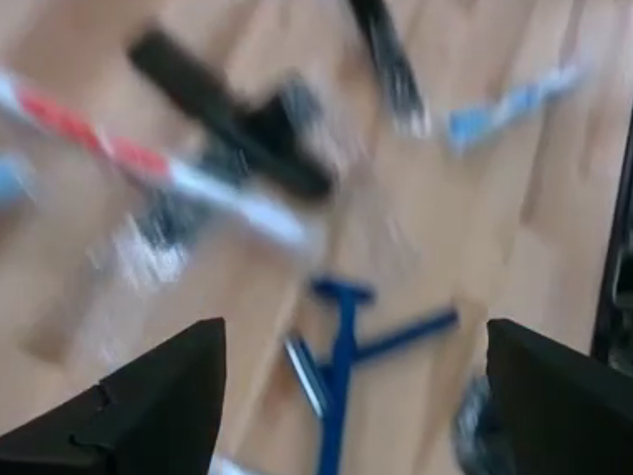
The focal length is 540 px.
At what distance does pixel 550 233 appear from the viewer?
0.394 meters

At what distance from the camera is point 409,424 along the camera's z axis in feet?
0.989

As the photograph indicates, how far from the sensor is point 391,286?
314 mm

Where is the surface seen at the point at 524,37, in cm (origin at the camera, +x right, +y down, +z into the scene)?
(16.0, -15.5, 42.2)

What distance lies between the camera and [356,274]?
11.96 inches

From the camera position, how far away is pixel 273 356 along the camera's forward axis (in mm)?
270

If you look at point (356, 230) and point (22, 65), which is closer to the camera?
point (22, 65)

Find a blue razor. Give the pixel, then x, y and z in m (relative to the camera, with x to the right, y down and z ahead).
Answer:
[343, 364], at (0.013, 0.065, 0.273)

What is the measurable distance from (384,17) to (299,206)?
0.141 metres

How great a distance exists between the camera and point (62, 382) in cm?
22.1

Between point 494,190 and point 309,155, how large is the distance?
14.5 cm

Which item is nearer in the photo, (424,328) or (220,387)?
(220,387)

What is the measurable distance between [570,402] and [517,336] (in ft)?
0.063

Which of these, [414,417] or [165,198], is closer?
[165,198]

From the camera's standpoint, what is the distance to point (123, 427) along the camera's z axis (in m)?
0.062

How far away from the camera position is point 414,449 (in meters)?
0.300

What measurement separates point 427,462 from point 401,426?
2.8 cm

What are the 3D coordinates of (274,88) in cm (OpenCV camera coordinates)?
(-2.3, -8.2, 29.9)
